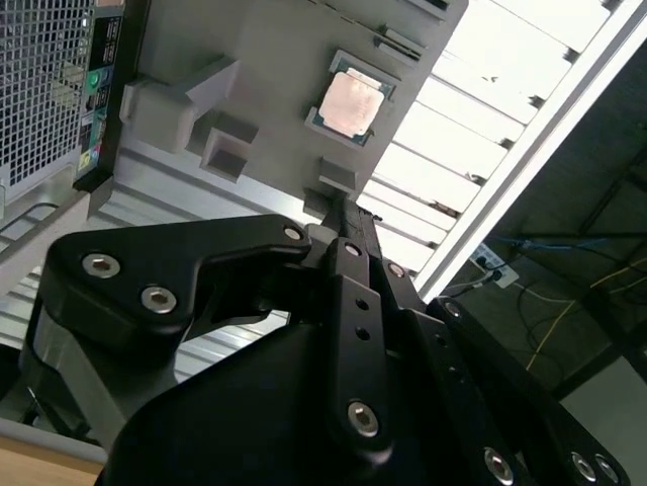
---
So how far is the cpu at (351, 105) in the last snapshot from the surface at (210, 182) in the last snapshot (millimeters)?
154mm
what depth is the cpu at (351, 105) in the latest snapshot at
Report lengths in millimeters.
319mm
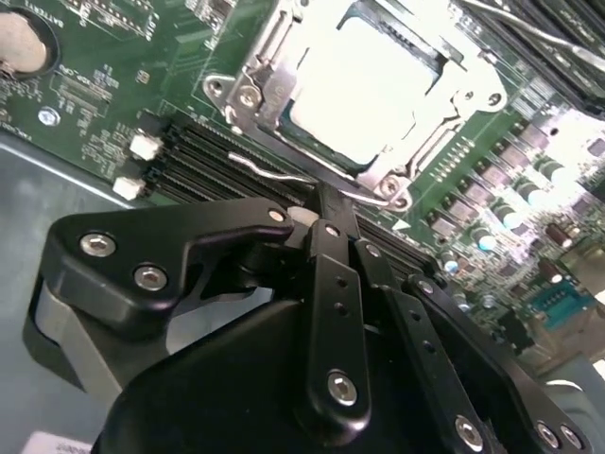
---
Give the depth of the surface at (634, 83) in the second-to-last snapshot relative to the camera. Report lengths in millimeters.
1074mm
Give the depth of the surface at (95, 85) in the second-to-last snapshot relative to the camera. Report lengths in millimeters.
299mm
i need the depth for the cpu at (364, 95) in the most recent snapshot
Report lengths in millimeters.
141mm
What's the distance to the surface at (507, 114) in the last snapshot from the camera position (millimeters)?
153mm
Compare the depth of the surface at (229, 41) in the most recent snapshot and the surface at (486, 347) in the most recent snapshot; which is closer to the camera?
the surface at (486, 347) in the most recent snapshot
